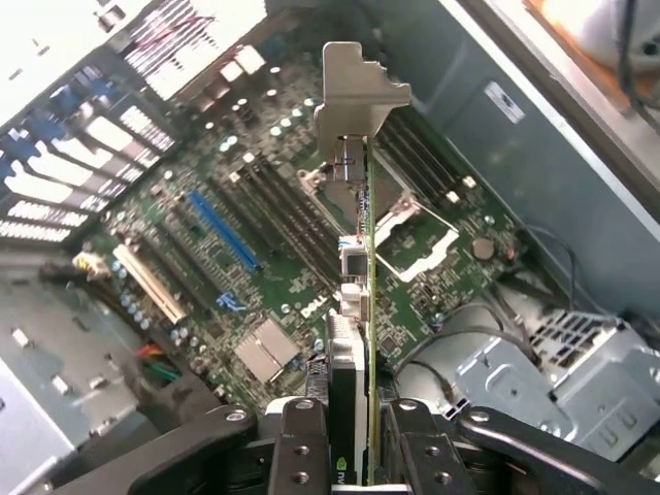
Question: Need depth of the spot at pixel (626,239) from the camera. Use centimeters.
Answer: 26.0

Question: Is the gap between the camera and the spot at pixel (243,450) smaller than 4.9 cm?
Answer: Nope.

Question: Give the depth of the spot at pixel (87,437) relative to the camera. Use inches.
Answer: 9.3

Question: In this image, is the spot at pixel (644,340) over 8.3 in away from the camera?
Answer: Yep.

